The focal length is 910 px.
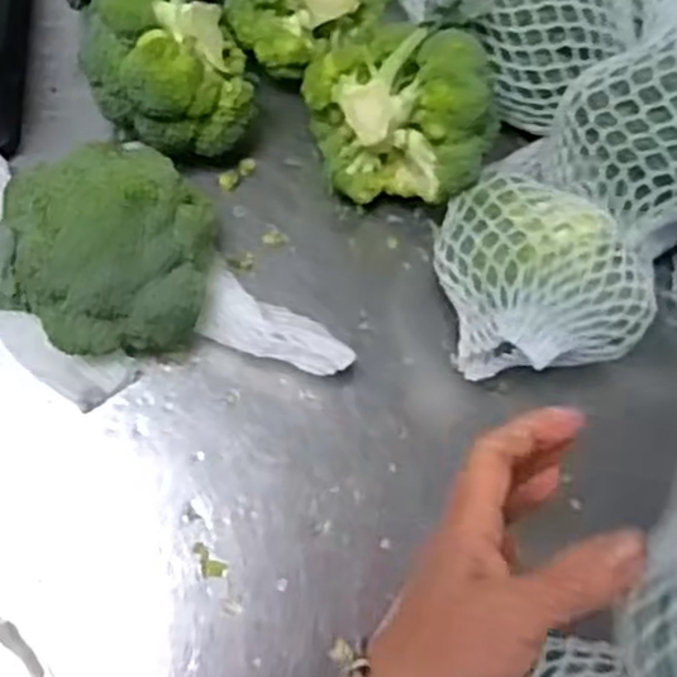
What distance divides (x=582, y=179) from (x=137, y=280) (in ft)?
0.93

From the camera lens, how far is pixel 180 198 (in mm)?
544

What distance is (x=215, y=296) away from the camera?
0.58 meters

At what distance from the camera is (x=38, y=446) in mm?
561

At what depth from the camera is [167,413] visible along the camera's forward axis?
0.58 metres

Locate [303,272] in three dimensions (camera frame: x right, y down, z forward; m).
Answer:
(-0.027, -0.046, 0.629)

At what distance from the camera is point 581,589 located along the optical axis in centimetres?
36.2

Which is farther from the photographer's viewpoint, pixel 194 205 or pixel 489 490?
pixel 194 205

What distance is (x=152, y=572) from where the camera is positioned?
56.1 centimetres

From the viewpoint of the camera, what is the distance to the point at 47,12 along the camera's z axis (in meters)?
0.68

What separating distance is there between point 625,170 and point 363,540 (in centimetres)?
27.2

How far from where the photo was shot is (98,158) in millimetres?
529

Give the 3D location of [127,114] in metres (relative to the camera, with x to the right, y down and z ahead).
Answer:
(-0.140, -0.149, 0.577)

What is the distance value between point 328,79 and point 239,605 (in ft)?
1.10

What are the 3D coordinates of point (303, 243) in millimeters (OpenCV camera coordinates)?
(-27, -67, 636)

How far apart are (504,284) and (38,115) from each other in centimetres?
34.5

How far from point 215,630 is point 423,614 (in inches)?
8.98

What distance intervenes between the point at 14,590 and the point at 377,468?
0.24 m

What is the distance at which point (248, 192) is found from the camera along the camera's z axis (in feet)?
2.10
